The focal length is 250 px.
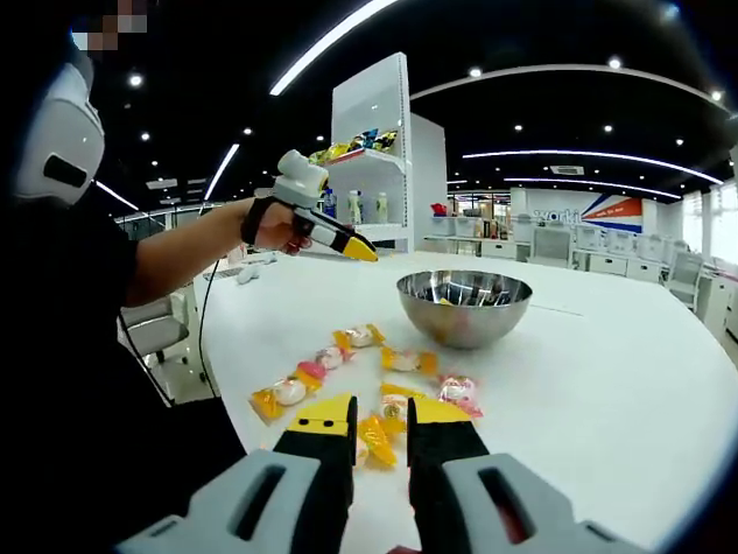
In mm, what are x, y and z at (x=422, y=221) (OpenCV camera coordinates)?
(697, -734, 3108)

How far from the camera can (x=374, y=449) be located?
15.7 centimetres

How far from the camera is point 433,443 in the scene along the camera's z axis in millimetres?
67

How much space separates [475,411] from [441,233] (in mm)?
2917

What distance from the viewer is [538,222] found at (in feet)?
6.15

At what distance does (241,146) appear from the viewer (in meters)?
4.06

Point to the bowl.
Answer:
(464,303)

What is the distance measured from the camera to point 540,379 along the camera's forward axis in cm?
22.5

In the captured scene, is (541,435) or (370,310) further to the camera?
(370,310)

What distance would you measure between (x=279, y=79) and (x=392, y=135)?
183.8 cm

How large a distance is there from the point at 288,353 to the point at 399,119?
4.509 feet

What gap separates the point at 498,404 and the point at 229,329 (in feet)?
1.51

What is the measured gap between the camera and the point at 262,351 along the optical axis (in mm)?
340

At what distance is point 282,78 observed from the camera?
1846 mm

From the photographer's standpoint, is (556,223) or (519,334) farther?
(556,223)

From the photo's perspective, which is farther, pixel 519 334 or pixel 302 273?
pixel 302 273

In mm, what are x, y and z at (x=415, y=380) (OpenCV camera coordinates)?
(53, 121, 264)

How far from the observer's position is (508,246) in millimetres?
2165
